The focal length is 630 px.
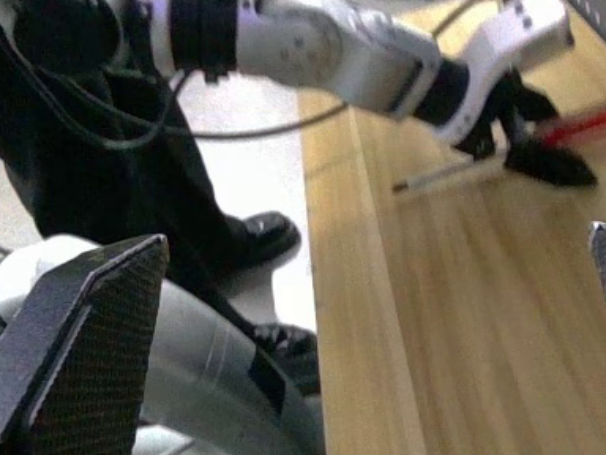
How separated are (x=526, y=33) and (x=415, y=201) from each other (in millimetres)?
146

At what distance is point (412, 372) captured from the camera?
36.8 cm

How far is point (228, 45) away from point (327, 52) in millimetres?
60

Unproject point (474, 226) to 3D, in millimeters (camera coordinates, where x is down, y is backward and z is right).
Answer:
(-1, -437, 121)

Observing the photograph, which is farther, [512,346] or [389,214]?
[389,214]

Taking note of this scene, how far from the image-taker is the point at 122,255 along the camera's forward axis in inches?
3.56

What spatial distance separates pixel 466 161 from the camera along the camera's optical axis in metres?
0.479

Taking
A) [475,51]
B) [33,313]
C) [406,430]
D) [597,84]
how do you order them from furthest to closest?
[597,84]
[475,51]
[406,430]
[33,313]

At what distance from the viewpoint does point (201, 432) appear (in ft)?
1.709

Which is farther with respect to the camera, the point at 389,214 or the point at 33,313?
the point at 389,214

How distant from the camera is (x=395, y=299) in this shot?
41.1cm

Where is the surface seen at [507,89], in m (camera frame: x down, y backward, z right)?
(-0.095, -0.420, 0.140)

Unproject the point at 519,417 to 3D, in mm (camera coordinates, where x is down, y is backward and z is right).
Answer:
(100, -328, 115)

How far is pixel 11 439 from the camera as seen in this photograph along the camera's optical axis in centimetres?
6.1

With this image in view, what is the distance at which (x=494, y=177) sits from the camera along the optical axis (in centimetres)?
46.6

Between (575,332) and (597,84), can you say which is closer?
(575,332)

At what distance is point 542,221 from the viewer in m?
0.424

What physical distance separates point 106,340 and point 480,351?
31.9 centimetres

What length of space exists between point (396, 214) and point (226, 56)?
174 millimetres

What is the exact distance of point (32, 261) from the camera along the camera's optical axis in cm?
47.6

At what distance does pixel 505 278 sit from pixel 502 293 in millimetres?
12

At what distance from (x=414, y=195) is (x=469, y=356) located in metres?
0.153

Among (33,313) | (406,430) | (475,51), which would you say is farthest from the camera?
(475,51)
